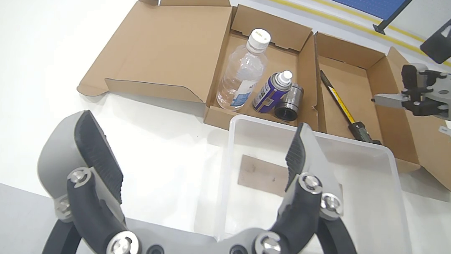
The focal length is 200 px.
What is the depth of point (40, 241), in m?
0.29
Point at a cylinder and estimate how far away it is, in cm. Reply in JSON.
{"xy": [286, 108], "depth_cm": 40.9}
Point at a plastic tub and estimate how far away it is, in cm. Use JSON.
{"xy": [374, 217], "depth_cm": 32.9}
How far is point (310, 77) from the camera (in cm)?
45.6
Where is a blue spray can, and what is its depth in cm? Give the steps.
Location: (277, 85)
Edge pixels: (265, 83), (280, 97)
Size in the image = √((280 − 265)² + (97 − 83)²) = 21 px
True size ≈ 3.9 cm
Depth = focal length × true size ÷ size in the image = 200 × 3.9 ÷ 21 = 37.1 cm
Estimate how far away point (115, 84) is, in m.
0.37
